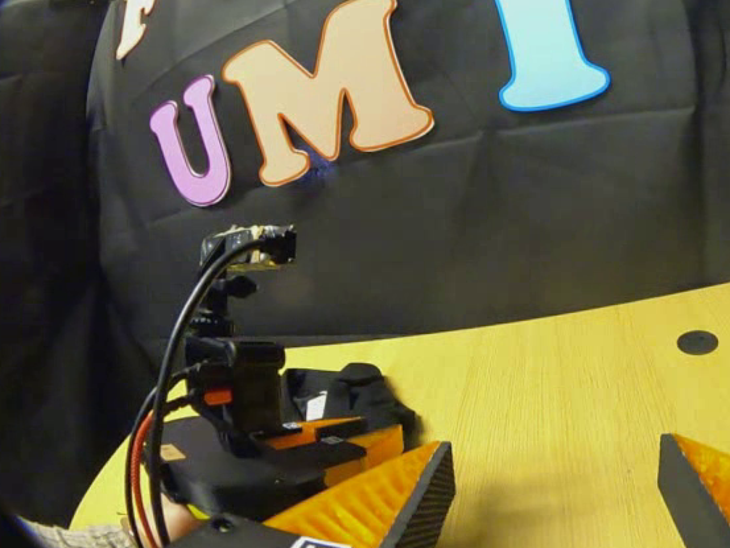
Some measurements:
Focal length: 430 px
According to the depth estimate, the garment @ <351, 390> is 56.3cm from the camera.
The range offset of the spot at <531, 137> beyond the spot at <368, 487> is 47.4cm.
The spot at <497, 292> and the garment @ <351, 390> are 31.7cm apart.
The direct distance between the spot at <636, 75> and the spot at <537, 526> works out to 65.7cm.
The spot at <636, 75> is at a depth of 48.2cm.
